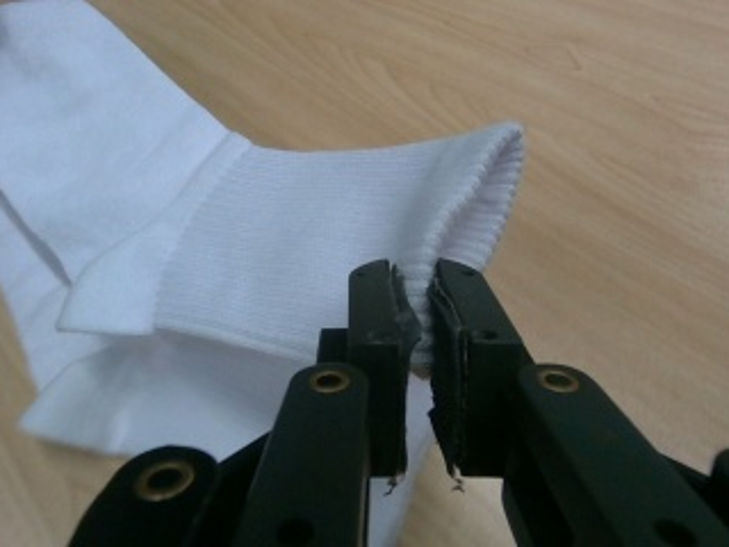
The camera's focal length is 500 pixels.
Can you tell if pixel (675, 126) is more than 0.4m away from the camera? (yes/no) no
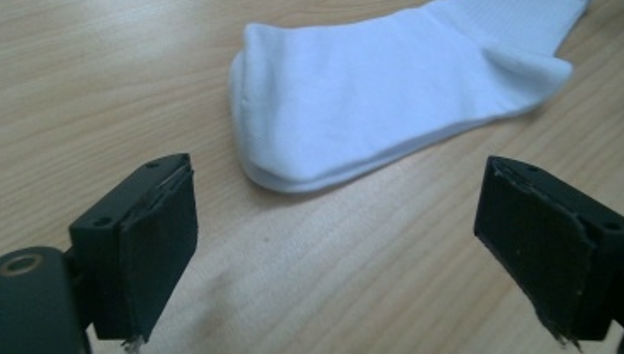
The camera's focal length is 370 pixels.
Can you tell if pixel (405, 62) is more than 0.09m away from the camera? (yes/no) yes
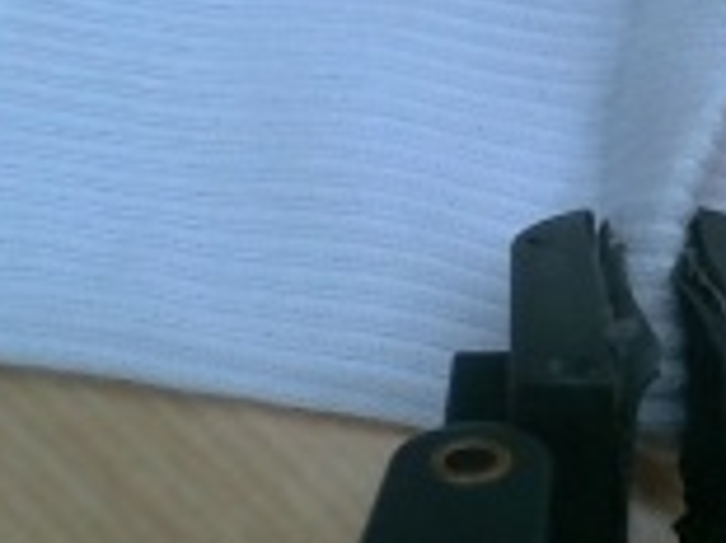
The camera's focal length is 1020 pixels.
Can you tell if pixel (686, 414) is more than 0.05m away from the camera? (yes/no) yes
